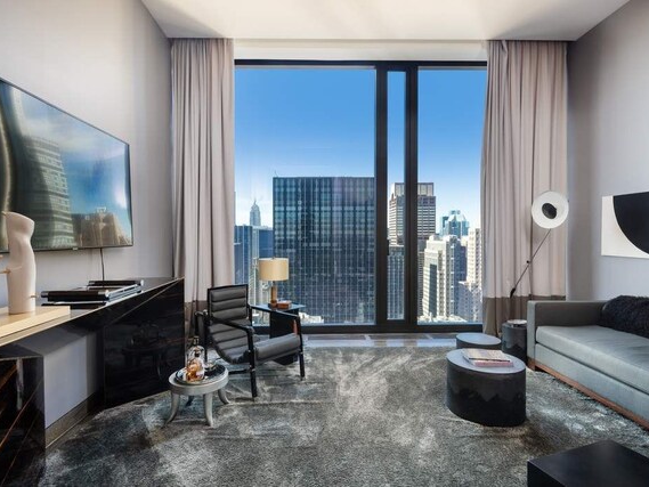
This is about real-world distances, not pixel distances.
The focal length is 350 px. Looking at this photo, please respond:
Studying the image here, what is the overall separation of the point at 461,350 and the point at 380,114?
2933 mm

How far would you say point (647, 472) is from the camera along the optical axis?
4.58ft

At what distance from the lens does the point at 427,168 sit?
4346 millimetres

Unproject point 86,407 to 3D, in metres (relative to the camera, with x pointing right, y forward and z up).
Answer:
(-1.62, 2.36, -1.12)

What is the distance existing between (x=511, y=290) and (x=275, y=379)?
9.24 ft

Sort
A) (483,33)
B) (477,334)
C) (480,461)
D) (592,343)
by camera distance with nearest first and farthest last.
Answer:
(480,461)
(592,343)
(477,334)
(483,33)

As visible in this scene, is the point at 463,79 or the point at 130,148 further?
the point at 463,79

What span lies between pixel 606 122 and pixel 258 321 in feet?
14.4

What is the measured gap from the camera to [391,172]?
4348 millimetres

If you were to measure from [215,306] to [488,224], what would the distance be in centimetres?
312

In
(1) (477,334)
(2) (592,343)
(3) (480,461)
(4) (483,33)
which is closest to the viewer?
(3) (480,461)

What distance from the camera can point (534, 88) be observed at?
158 inches

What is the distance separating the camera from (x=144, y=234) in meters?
3.25

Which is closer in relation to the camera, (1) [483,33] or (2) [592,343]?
(2) [592,343]

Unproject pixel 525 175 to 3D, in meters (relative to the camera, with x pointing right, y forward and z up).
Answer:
(2.30, 4.00, 0.79)

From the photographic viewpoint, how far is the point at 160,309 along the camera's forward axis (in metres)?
2.63

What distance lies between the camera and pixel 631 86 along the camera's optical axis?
331 centimetres

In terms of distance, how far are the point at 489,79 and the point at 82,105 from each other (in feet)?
13.1

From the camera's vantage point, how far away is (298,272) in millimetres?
4401

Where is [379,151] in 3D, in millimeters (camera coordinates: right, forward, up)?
(676, 4300, 1141)

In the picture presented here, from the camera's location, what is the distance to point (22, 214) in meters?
1.65

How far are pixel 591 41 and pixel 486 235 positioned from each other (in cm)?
233

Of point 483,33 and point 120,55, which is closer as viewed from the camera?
point 120,55
